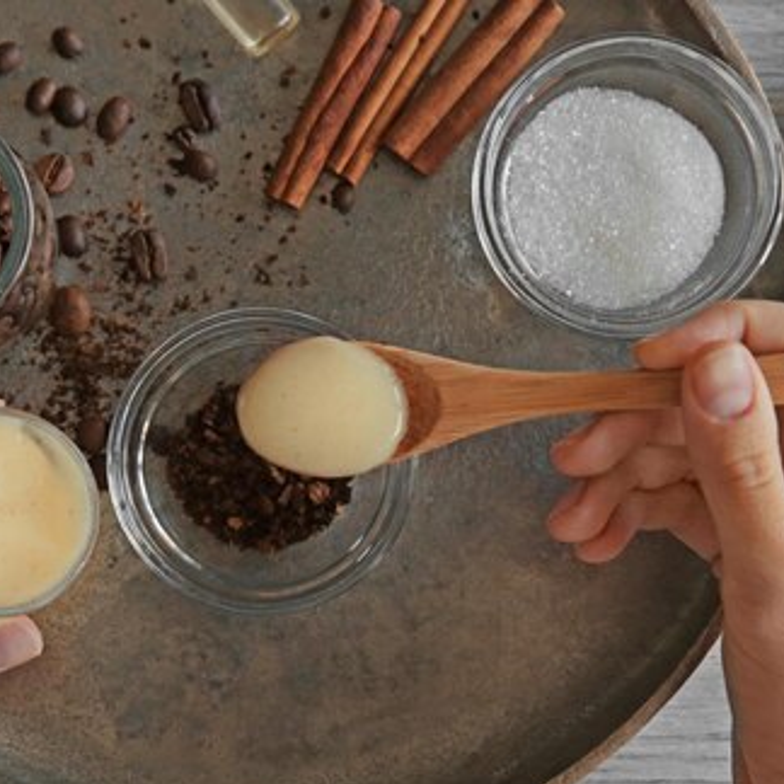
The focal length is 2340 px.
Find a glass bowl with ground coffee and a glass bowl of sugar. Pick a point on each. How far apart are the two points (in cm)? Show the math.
Glass bowl with ground coffee: pixel (233, 487), depth ≈ 62.3 cm
Glass bowl of sugar: pixel (627, 185), depth ≈ 62.8 cm
Difference in the image plane ≈ 13.4 cm
Depth difference = 62.8 − 62.3 = 0.5 cm
Distance = √(difference in the image plane² + depth difference²) = √(13.4² + 0.5²) = 13.4 cm
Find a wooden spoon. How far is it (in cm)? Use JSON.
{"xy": [591, 393], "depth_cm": 57.8}
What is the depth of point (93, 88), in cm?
63.2
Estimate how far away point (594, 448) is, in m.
0.598
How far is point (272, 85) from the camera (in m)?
0.632
